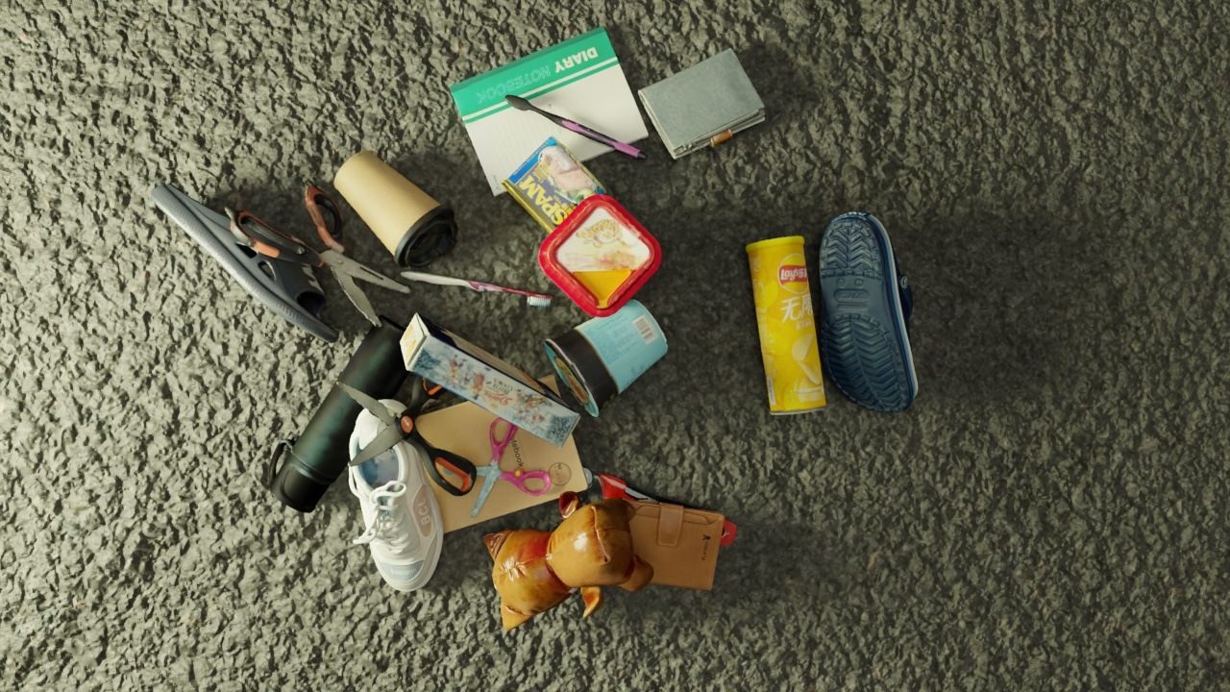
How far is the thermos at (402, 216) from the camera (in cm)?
105.0
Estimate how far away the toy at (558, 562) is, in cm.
103.5
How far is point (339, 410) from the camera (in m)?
1.017
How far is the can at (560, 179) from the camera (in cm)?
106.6
